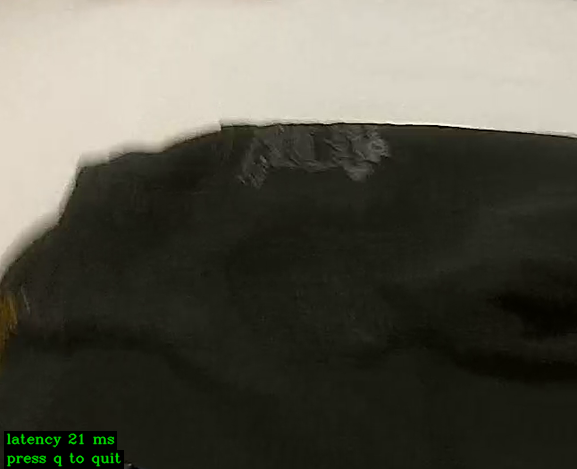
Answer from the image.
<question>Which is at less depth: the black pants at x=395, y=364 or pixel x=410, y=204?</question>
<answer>The black pants at x=395, y=364.</answer>
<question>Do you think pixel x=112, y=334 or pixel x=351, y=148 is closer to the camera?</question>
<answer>Pixel x=112, y=334.</answer>
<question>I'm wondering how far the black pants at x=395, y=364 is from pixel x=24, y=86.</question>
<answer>22.7 in.</answer>
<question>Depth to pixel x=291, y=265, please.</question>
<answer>11.5 in.</answer>
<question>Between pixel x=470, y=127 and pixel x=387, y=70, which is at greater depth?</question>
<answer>Pixel x=387, y=70.</answer>
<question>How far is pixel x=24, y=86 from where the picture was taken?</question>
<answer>23.7 in.</answer>
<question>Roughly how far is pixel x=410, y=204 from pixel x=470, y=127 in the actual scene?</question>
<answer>4.3 in.</answer>
